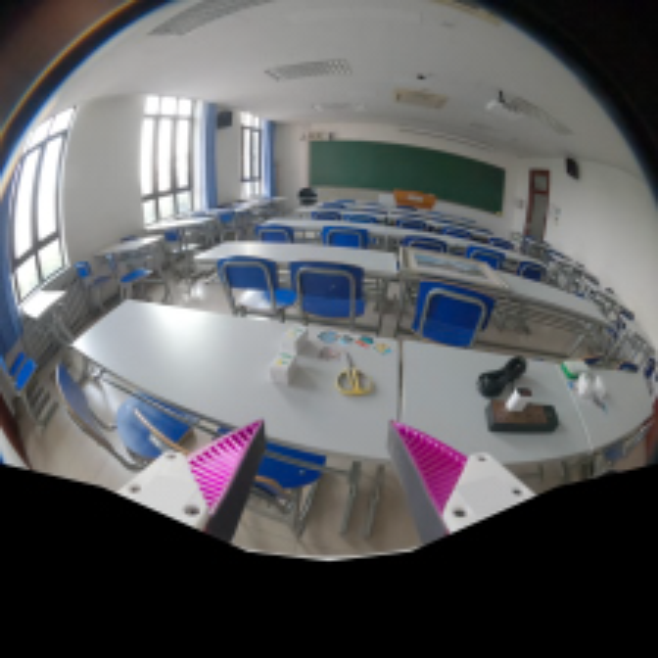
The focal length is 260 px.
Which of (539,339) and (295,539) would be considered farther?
(539,339)

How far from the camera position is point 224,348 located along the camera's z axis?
0.682m

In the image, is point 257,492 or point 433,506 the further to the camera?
point 257,492

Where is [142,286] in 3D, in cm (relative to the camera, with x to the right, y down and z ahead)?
(-223.9, -49.9, 244.2)

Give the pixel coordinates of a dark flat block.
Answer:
(524,418)

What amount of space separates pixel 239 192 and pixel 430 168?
4.843 metres

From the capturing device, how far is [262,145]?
17.668 feet

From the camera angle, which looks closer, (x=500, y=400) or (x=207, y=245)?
(x=500, y=400)

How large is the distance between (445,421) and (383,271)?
893 mm

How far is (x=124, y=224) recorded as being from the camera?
2391mm

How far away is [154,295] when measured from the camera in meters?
2.755

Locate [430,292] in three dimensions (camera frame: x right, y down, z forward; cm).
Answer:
(45.7, -16.2, 109.9)

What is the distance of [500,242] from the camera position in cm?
237.5

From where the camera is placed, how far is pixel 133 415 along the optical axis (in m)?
0.812

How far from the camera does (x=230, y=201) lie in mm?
4704

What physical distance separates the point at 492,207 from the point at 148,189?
795.9cm

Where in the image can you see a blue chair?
(289, 465)

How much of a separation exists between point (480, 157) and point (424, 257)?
256.24 inches

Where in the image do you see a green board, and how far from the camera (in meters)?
(406,171), 5.644 meters

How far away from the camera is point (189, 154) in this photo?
323.1 centimetres
